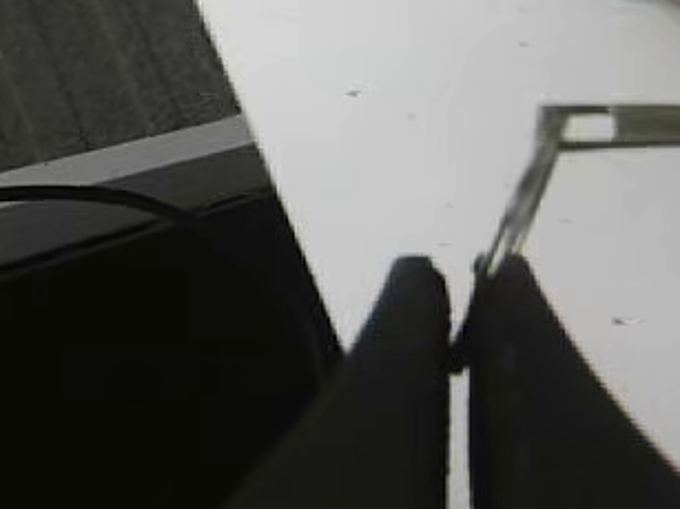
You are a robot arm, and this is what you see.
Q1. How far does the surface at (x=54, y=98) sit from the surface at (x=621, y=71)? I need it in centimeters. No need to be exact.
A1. About 113 cm

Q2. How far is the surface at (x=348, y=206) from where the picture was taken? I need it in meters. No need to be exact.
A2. About 0.27 m

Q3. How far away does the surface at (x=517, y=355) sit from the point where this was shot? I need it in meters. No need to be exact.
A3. About 0.10 m

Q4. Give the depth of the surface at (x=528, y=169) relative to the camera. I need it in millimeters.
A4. About 246 mm

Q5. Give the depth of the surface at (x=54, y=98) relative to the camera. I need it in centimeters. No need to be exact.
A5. About 129 cm

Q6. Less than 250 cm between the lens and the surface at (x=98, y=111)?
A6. Yes

